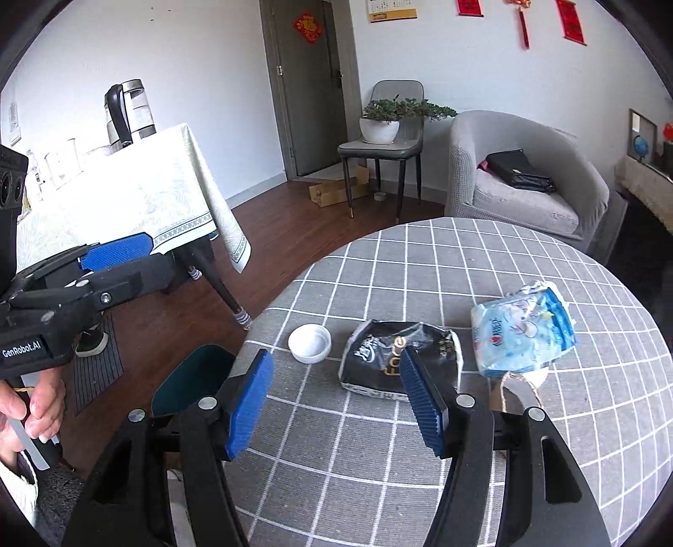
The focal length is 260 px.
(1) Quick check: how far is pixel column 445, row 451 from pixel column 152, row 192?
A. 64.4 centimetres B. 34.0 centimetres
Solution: A
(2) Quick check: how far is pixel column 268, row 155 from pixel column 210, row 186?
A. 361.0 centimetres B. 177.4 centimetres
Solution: B
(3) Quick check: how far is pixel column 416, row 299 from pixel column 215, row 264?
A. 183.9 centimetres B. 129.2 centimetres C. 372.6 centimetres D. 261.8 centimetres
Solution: B
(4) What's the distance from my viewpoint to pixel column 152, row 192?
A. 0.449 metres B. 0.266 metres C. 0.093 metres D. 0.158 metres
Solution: A
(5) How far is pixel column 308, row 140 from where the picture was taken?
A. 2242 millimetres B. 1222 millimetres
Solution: A
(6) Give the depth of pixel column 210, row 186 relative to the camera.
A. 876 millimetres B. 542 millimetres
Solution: B
